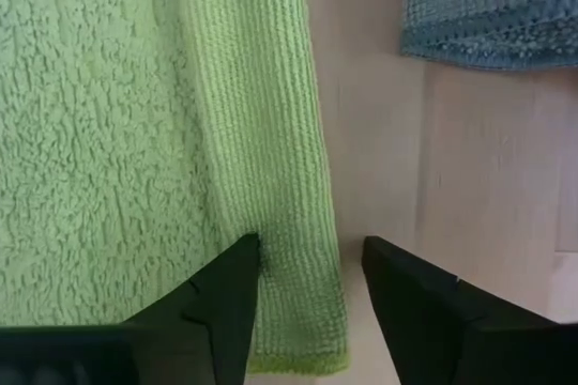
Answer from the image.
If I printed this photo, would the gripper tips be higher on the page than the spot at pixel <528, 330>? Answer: yes
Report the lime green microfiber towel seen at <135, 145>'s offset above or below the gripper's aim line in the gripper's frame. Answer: 31 millimetres up
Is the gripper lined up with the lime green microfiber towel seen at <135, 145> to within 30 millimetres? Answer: no
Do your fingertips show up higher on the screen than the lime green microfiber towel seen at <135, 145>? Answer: no
